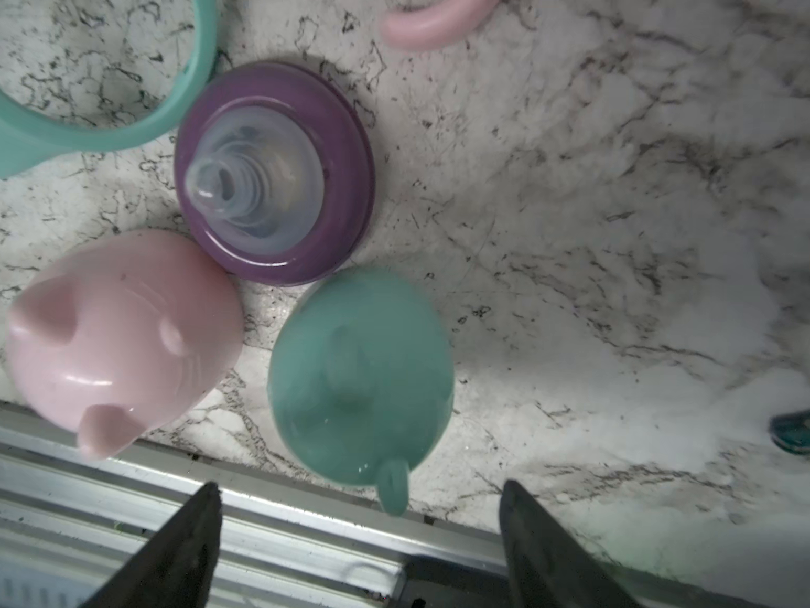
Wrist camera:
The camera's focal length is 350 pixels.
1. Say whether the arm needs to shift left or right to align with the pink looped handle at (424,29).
Right
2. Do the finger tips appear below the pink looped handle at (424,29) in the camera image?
Yes
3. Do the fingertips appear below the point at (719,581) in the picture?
No
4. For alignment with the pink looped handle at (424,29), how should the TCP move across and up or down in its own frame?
Right by 1.7 centimetres, up by 10.9 centimetres
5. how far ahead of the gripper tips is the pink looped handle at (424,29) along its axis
6.1 centimetres
